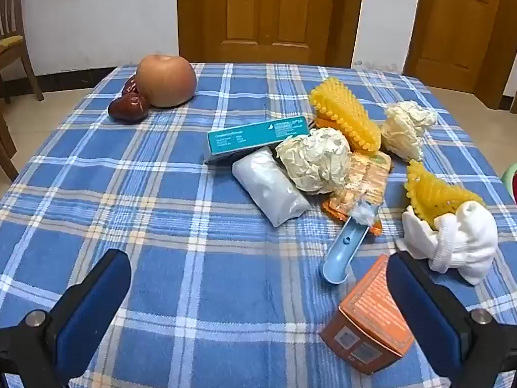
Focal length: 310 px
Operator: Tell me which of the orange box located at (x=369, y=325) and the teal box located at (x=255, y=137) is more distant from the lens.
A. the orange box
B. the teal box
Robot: B. the teal box
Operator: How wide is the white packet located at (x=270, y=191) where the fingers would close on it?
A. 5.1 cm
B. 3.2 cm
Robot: B. 3.2 cm
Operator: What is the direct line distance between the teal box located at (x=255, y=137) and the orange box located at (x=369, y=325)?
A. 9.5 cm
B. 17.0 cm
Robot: B. 17.0 cm
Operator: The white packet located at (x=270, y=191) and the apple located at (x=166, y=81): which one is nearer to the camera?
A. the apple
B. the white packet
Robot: B. the white packet
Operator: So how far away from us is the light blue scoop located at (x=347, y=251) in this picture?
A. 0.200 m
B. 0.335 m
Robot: A. 0.200 m
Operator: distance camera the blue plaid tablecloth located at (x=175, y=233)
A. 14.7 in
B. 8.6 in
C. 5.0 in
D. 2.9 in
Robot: B. 8.6 in
